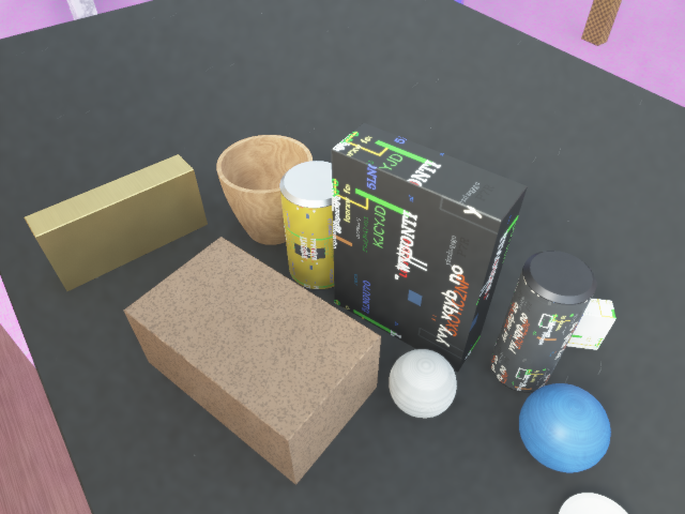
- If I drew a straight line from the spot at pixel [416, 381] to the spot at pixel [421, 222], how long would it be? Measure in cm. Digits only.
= 13
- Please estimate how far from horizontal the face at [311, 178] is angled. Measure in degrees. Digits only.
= 0
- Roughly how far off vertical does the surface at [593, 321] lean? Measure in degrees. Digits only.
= 1
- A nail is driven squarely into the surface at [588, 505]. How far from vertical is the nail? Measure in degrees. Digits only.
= 46
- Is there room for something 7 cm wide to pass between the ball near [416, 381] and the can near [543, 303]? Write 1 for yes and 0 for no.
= 0
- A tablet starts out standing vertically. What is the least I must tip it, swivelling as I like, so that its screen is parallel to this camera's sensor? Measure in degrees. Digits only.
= 47
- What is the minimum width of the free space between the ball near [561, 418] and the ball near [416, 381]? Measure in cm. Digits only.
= 5
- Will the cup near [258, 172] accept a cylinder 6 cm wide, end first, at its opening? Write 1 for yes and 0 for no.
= 1
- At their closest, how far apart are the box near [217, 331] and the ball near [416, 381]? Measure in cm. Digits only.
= 1
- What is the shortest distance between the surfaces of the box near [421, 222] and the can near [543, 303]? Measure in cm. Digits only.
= 2
